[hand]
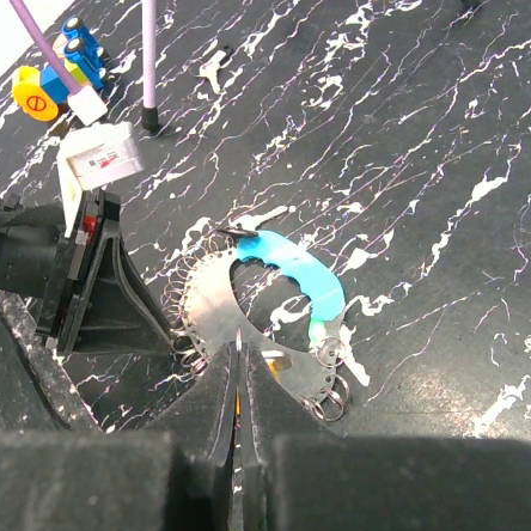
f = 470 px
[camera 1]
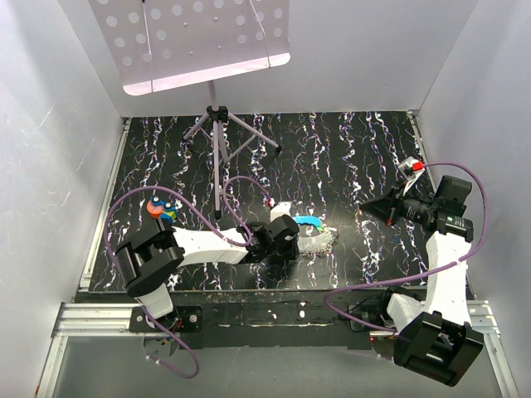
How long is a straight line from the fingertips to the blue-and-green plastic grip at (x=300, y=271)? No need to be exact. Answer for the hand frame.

24 centimetres

